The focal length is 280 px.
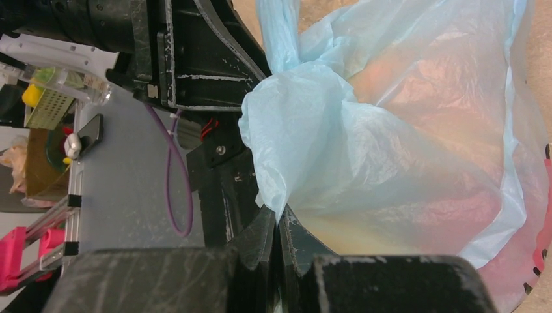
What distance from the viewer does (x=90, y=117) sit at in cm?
72.5

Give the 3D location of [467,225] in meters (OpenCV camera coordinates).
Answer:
(0.126, 0.044, 0.189)

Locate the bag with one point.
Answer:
[306, 150]

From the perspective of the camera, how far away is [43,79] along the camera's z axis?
59.4 centimetres

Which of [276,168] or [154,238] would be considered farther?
[154,238]

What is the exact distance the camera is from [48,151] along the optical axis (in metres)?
1.229

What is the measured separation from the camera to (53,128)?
1.044 metres

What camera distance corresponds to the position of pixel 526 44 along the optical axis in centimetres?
22.5

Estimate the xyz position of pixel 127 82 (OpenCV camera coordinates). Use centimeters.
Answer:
(-17.1, -8.6, 31.1)

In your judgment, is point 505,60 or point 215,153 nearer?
point 505,60

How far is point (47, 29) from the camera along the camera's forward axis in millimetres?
193

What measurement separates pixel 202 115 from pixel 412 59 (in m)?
0.291

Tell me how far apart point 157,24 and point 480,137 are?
9.22 inches

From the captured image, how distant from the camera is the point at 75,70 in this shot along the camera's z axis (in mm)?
345

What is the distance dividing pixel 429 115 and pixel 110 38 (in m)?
0.238

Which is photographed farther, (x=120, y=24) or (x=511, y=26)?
(x=511, y=26)

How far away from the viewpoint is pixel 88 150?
2.245 ft

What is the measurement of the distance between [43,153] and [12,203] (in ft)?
1.017
